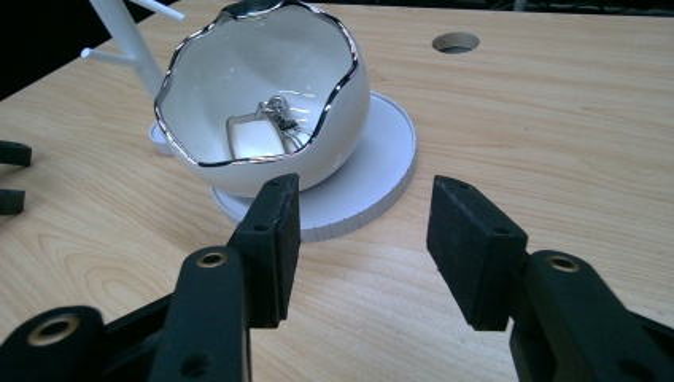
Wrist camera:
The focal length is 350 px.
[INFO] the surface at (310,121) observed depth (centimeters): 26.6
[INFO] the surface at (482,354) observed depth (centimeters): 17.2
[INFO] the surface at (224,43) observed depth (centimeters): 25.0
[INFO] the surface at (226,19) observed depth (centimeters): 23.0
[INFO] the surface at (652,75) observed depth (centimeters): 29.0
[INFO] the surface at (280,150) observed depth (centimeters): 25.1
